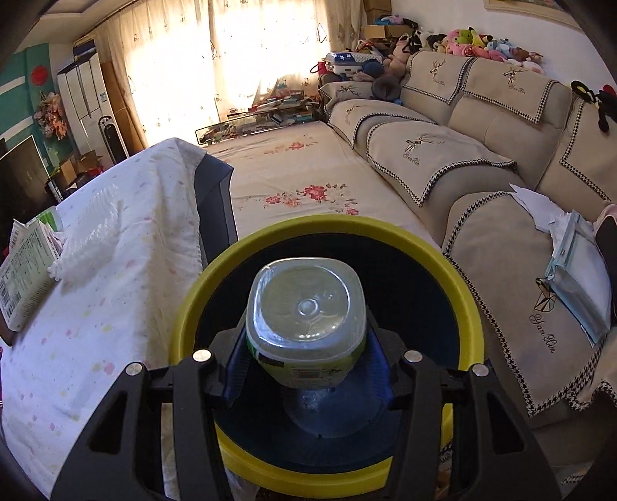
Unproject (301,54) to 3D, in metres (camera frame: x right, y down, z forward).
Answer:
(-0.054, -2.154, 1.912)

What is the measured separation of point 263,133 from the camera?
81.55 inches

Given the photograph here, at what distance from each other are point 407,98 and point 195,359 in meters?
2.069

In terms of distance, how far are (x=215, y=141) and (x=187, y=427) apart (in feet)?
8.574

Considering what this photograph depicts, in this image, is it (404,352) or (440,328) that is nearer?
(404,352)

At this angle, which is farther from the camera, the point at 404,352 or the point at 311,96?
the point at 311,96

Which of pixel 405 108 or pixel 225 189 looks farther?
pixel 405 108

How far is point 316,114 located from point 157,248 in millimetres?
2398

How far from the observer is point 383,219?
0.965 meters

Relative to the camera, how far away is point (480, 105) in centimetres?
86.0

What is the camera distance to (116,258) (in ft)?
0.530

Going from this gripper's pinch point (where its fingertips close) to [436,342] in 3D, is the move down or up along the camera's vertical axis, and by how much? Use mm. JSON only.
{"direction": "down", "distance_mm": 41}

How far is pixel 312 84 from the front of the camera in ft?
7.184

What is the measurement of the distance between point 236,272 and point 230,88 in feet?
9.003

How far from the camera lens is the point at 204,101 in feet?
6.892

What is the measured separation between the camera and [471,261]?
56.7 centimetres

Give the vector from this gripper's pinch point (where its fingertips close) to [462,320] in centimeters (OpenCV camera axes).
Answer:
(11.5, 1.5, 1.5)

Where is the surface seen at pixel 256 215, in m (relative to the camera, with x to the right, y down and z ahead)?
(-0.233, -0.170, 1.081)

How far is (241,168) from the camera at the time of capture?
151.2cm

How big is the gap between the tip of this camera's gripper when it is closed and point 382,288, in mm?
133

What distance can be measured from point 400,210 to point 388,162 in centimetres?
24.2

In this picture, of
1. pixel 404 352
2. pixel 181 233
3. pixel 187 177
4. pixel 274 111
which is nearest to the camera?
pixel 404 352

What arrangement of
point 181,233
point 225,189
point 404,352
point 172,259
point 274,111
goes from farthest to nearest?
point 274,111 > point 225,189 > point 181,233 > point 172,259 > point 404,352

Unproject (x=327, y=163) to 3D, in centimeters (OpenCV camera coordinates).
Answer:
(12.9, -55.2, 139.8)

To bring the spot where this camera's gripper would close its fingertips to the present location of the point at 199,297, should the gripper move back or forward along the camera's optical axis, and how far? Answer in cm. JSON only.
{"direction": "forward", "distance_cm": 5.9}

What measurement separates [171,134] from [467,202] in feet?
9.465

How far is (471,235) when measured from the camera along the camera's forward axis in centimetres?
56.4
